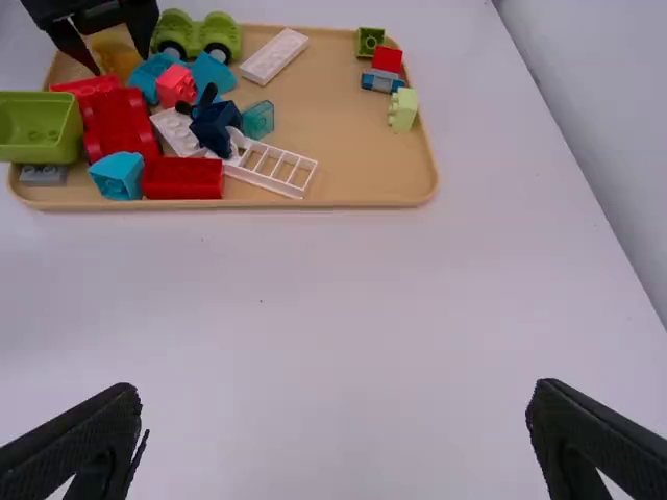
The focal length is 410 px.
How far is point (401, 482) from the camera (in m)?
0.269
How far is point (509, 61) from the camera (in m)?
0.537
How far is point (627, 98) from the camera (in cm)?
41.7
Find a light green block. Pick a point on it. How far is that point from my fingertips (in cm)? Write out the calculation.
Where the fingertips would meet: at (337, 404), depth ≈ 9.5 cm
Light green block: at (403, 104), depth ≈ 41.2 cm
Forward = object depth − fingertip depth = 41.2 − 9.5 = 31.7 cm
Right of the fingertips ≈ 6.9 cm
Down from the fingertips ≈ -18.7 cm
Straight-line distance = √(forward² + right² + down²) = √(31.7² + 6.9² + (-18.7)²) = 37.4 cm
